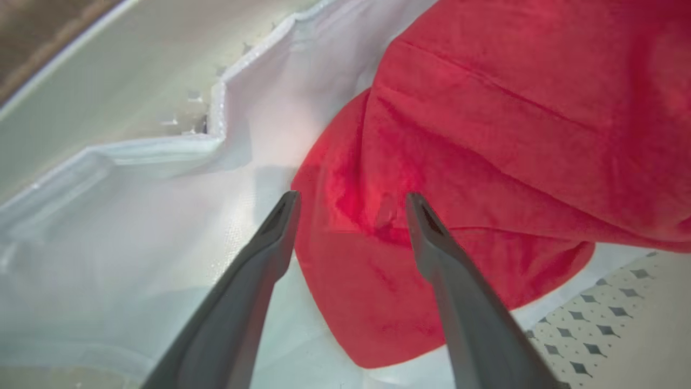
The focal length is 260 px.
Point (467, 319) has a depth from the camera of 0.065 meters.
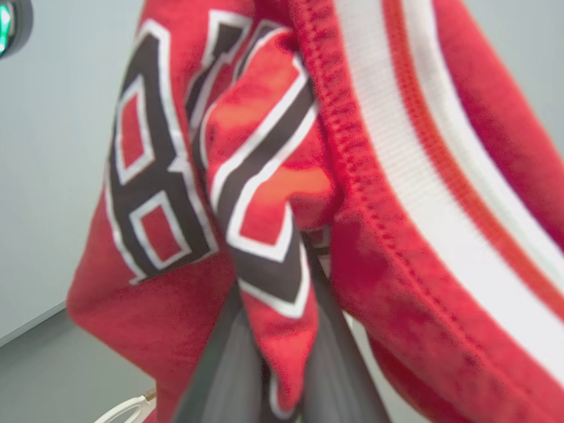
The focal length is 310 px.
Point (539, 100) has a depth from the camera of 0.510 meters.
